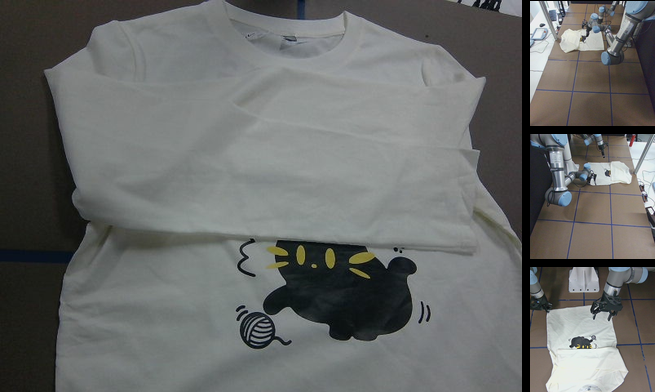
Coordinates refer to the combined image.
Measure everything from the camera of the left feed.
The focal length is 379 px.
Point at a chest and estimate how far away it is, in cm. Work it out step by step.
Pixel: (244, 162)
Opposite edges: (73, 196), (491, 196)
Span in pixels = 491 - 73 = 418 px
Actual span: about 45.3 cm
Distance = focal length * actual span / span in pixels = 379 * 45.3 / 418 = 41.1 cm
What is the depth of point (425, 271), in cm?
39.4
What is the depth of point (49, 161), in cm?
34.6
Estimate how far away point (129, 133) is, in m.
0.374
